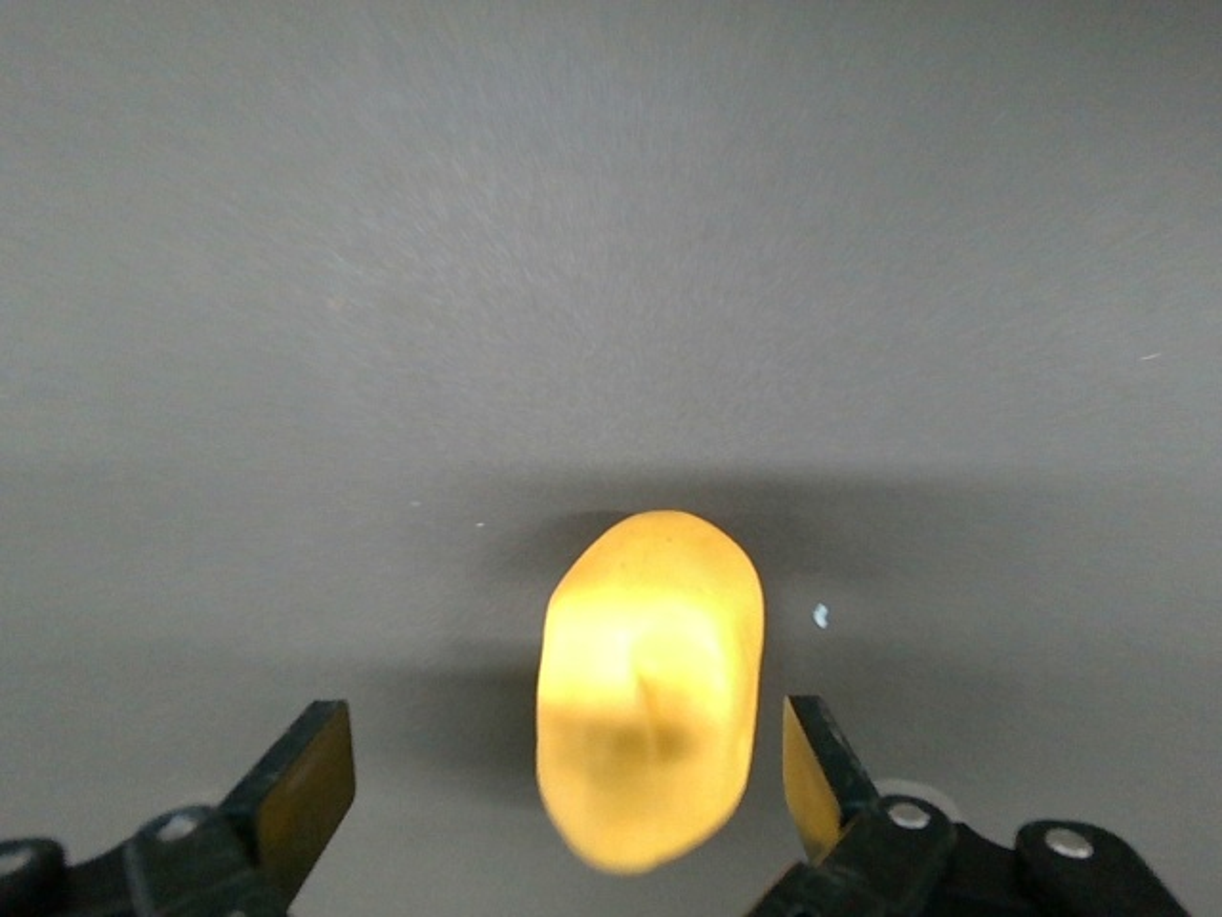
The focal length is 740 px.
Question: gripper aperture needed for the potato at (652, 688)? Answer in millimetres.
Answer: 54 millimetres

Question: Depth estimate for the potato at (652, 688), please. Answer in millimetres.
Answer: 166 millimetres

